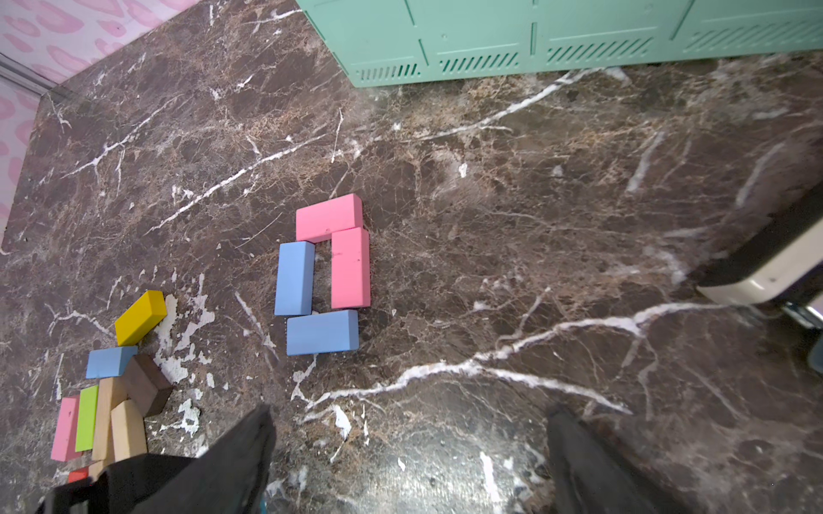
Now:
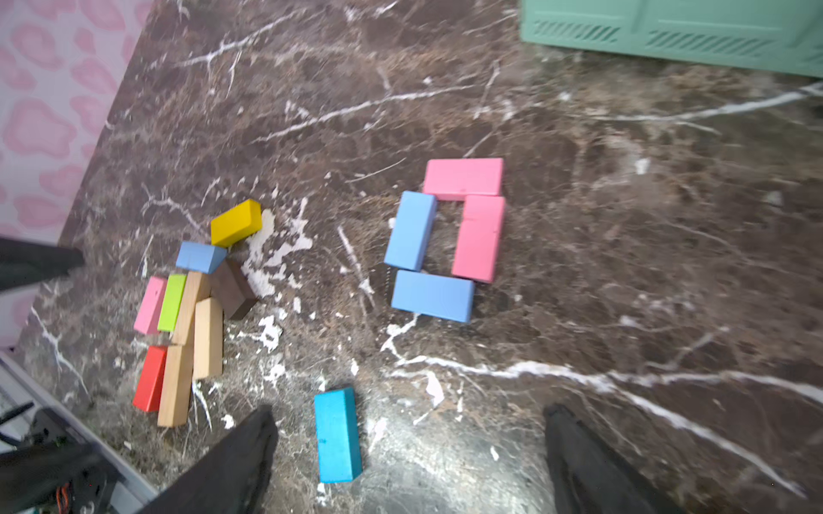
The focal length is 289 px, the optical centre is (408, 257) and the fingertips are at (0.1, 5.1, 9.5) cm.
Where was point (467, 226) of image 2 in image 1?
[336, 261]
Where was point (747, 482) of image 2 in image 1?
[590, 415]
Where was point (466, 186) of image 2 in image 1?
[329, 226]
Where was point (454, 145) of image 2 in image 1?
[319, 190]
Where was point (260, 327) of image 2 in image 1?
[180, 414]
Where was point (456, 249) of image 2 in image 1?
[332, 284]
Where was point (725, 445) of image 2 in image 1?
[569, 389]
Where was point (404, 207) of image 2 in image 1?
[282, 258]
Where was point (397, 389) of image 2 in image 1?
[310, 433]
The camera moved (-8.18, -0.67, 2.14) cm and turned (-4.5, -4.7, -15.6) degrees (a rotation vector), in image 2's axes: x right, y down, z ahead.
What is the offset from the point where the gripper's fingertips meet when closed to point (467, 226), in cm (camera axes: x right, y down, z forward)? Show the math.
Match in image 1: (336, 261)
Lens distortion: small
Corrected for the turn = (336, 261) rotated by (4.5, 4.7, 15.6) degrees = (365, 223)
Parallax in x = 365 − 467 = -102 px
Pixels from centre = 365 − 408 = -43 px
Depth = (focal length × move right − pixels from centre × move ahead) / parallax = (289 × (-8.18) − (-43) × 2.14) / (-102) = (-2364.02 − (-92.02)) / (-102) = -2272 / (-102) = 22.3 cm
Right of the camera ≈ 4.6 cm
Down from the camera ≈ -2.2 cm
From the fingertips = (right, down, depth) − fingertips = (4.6, -2.2, 22.3) − (0.1, 5.1, 9.5) = (4.5, -7.3, 12.8) cm
Between the fingers? no
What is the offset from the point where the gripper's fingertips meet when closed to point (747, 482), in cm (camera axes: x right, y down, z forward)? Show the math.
Match in image 1: (590, 415)
Lens distortion: small
Corrected for the turn = (590, 415) rotated by (4.5, 4.7, 15.6) degrees = (568, 439)
Parallax in x = 568 − 747 = -179 px
Pixels from centre = 568 − 408 = 160 px
Depth = (focal length × move right − pixels from centre × move ahead) / parallax = (289 × (-8.18) − 160 × 2.14) / (-179) = (-2364.02 − 342.4) / (-179) = -2706.42 / (-179) = 15.1 cm
Right of the camera ≈ 17.9 cm
Down from the camera ≈ 11.0 cm
From the fingertips = (right, down, depth) − fingertips = (17.9, 11.0, 15.1) − (0.1, 5.1, 9.5) = (17.8, 5.9, 5.6) cm
Between the fingers? no
